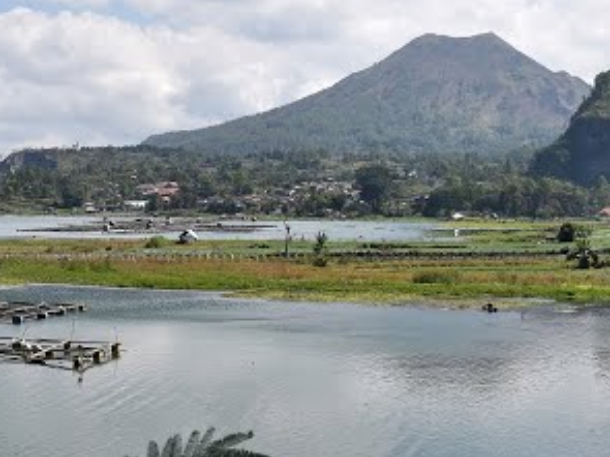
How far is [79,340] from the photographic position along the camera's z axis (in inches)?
2681

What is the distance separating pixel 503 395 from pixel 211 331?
2562 centimetres

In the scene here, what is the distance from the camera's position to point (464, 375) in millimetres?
54124

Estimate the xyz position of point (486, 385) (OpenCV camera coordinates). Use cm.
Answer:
(709, 613, 5147)

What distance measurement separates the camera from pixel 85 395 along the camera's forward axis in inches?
2000

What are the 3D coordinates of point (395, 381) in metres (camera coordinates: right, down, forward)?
(3.63, 6.04, 52.67)

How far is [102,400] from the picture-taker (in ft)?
163

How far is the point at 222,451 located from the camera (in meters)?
4.03

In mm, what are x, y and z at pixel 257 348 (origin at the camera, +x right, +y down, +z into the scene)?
(-2099, 5641, 63831)

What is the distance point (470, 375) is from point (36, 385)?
16.9 metres

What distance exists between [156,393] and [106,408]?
335cm

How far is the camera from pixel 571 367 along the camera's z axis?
56.1 meters

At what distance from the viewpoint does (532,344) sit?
64697mm

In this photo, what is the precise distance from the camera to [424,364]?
57.4m

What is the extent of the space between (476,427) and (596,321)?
33759mm

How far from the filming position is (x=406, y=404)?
47315 millimetres
